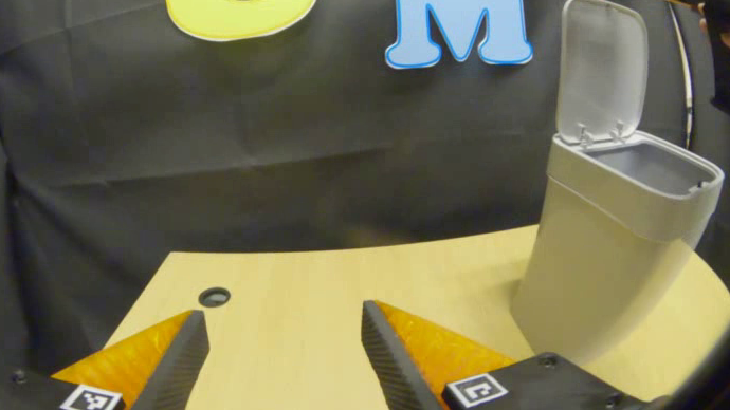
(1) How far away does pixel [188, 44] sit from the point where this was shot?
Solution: roughly 60.1 centimeters
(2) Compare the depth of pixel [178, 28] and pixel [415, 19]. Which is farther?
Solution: pixel [415, 19]
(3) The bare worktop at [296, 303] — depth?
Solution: roughly 65.9 centimeters
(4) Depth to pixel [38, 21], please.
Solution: roughly 43.4 centimeters
